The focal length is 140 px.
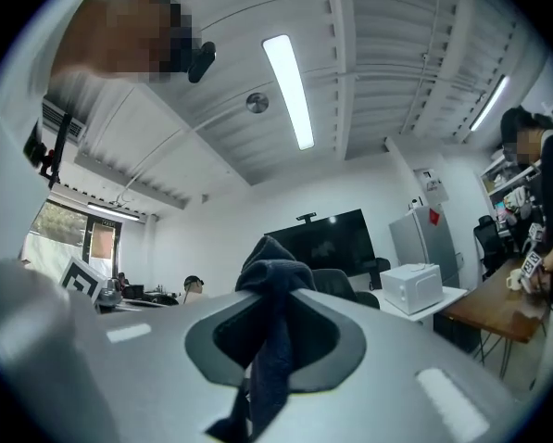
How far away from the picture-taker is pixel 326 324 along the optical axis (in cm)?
6.3

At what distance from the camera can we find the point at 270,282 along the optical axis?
0.324 feet

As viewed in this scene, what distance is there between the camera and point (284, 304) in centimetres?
10.2

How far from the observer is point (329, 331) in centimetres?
6.0

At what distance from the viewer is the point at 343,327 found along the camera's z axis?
0.175 ft

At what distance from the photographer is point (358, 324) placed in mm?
52

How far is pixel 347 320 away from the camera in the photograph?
0.058m
